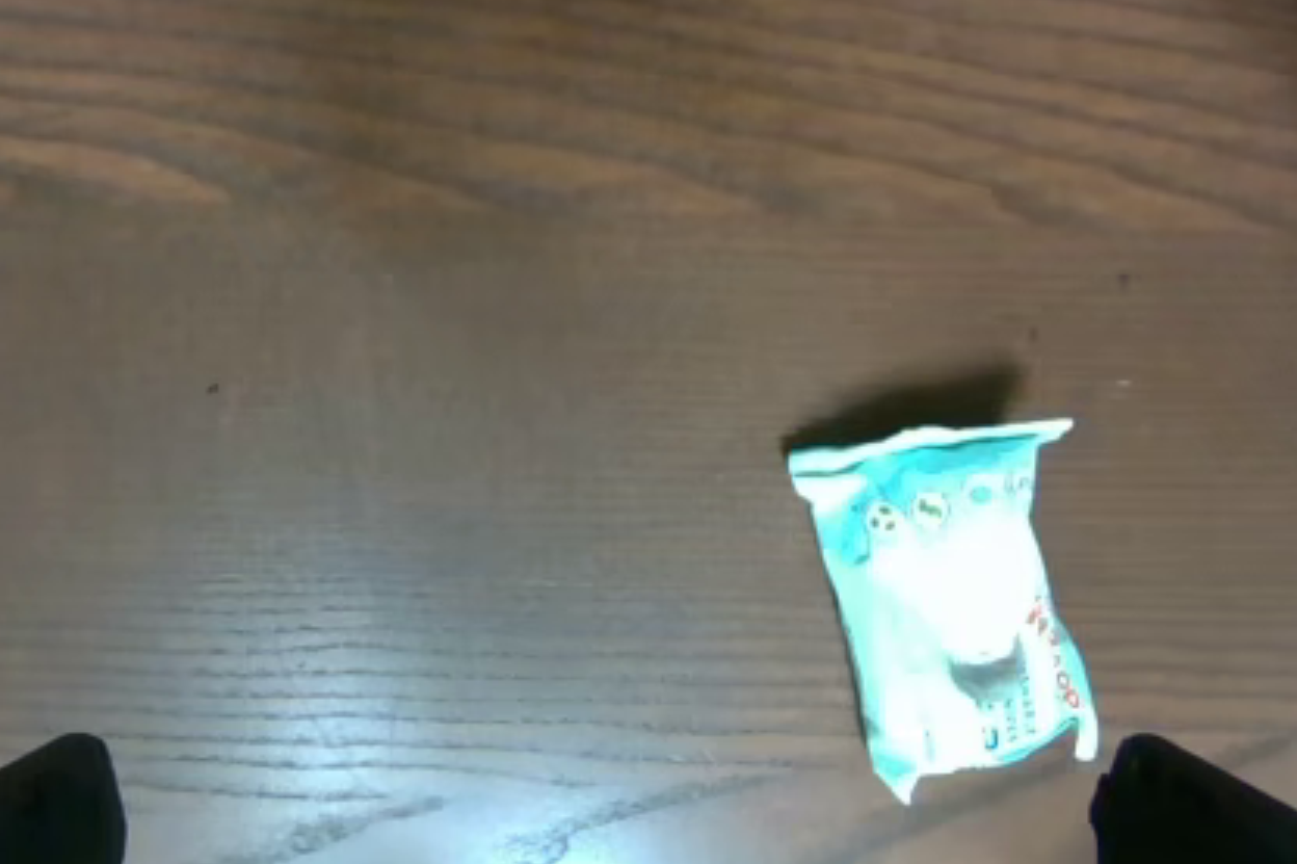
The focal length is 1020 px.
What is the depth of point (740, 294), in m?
0.322
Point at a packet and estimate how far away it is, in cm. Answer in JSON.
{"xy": [921, 497], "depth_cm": 31.6}
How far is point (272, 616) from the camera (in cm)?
30.5
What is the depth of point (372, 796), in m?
0.312
